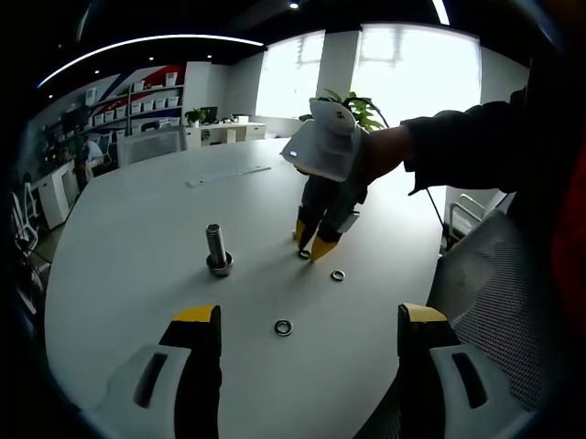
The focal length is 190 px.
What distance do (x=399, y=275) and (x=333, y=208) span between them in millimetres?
161

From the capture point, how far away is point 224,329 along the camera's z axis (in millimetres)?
170

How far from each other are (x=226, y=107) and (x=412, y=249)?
5808 millimetres

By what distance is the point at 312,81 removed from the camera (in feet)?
9.586

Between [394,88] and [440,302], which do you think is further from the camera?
[394,88]

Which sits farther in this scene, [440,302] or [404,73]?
[404,73]

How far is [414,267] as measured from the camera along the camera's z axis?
0.976 ft

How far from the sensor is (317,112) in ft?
0.506

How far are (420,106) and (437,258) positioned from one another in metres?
2.832

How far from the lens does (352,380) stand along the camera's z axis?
139 mm

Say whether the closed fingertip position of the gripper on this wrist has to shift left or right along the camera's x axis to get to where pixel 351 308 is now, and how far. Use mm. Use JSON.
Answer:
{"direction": "right", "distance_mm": 55}

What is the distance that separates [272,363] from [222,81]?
603.8cm

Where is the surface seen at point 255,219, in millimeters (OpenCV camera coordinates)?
(-92, -10, 365)

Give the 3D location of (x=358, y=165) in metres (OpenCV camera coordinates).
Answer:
(0.059, -0.065, 0.197)

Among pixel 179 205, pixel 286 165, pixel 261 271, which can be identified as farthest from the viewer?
pixel 286 165

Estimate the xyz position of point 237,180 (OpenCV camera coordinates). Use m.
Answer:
(-0.195, -0.131, 0.539)

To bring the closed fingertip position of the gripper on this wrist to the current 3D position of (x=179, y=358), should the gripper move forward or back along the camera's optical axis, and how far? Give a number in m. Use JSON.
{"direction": "back", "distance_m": 0.064}

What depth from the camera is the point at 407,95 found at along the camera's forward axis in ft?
6.806

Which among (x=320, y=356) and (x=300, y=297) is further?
(x=300, y=297)

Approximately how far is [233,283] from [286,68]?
4.433m

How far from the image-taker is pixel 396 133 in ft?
0.649

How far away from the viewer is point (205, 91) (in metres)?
3.779

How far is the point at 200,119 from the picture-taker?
8.194 feet

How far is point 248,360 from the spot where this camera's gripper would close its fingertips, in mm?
95

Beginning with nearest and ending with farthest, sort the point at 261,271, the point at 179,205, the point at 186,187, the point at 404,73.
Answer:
the point at 261,271
the point at 179,205
the point at 186,187
the point at 404,73

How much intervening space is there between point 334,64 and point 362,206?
336.1cm

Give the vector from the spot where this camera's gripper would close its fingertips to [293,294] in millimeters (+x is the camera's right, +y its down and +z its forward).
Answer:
(-16, 27, 111)
